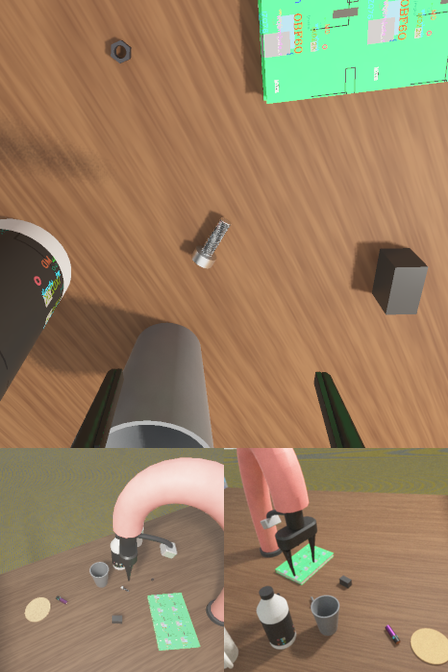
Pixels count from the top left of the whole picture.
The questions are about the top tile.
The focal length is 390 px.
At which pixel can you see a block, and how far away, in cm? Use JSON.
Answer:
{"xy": [399, 280], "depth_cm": 24.0}

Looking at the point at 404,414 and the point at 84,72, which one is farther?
the point at 404,414

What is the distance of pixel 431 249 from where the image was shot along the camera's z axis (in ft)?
0.850

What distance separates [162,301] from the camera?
271mm

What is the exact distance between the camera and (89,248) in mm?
251

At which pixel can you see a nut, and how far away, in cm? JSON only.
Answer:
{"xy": [114, 54], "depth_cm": 19.9}

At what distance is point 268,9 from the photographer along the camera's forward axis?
0.185 meters

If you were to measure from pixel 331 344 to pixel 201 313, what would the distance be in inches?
3.98

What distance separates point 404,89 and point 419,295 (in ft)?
0.408

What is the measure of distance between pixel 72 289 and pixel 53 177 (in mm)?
82

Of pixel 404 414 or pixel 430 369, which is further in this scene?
pixel 404 414

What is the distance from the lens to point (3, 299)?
185 mm

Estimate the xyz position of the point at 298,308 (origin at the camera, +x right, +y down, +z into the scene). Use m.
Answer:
(0.053, 0.060, 0.276)

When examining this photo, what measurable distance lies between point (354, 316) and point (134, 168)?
0.608ft

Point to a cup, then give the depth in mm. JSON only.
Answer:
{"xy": [163, 399], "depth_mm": 208}

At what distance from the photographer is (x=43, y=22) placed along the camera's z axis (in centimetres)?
19.6

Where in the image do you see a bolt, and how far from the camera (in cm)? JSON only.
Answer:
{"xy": [207, 250], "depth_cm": 24.2}

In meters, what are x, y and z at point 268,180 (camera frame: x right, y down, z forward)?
(0.027, -0.026, 0.236)

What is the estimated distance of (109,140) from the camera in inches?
8.76

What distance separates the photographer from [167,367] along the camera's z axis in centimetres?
23.3
